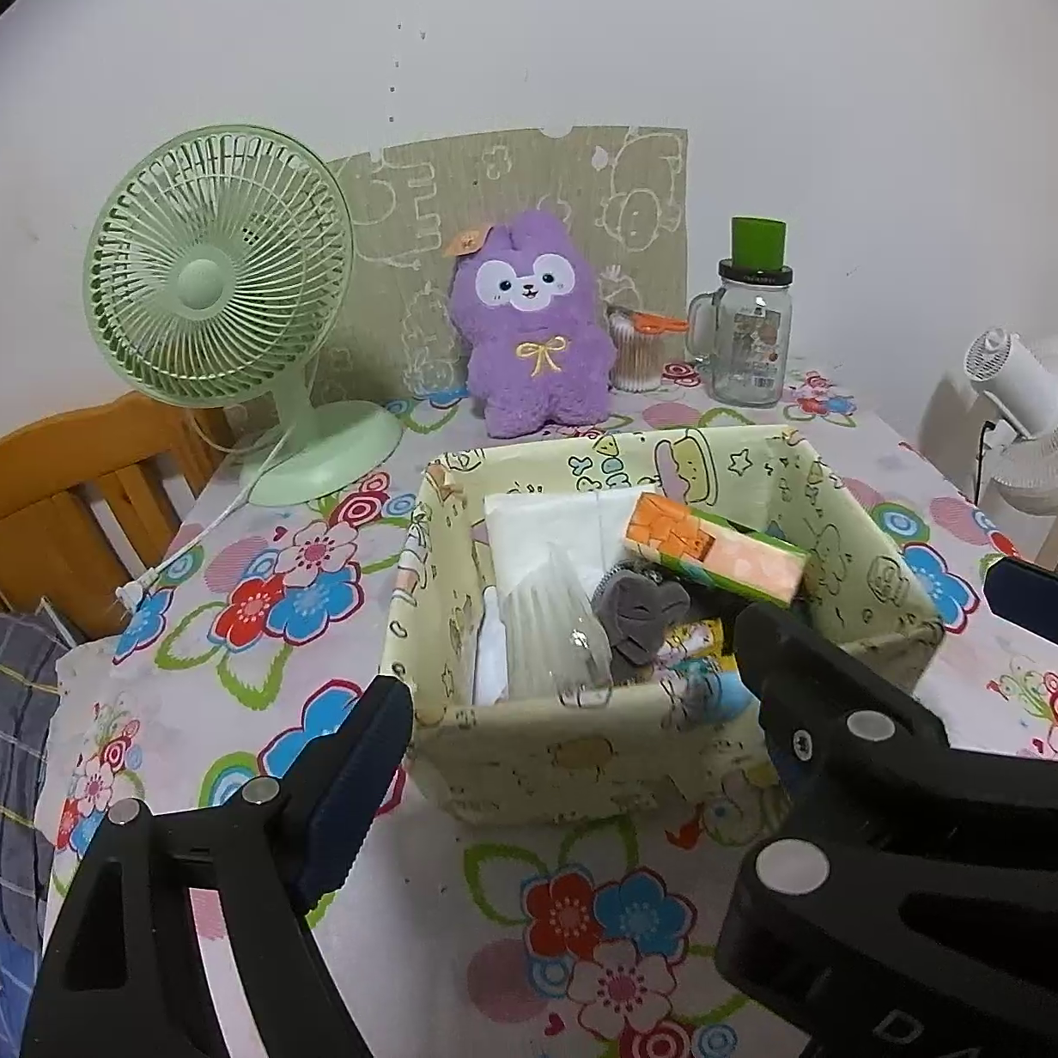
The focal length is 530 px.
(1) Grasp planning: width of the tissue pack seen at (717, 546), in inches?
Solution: I'd put it at 1.0in.
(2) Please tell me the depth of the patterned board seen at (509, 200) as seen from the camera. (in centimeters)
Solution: Somewhere near 45.9cm.
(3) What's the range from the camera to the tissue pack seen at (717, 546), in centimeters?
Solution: Around 20.4cm.
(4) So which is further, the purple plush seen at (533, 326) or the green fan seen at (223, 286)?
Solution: The purple plush, it's more distant.
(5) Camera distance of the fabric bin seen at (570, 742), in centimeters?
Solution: Around 14.7cm.
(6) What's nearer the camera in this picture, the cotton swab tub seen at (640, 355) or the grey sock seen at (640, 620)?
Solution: The grey sock, by the look of it.
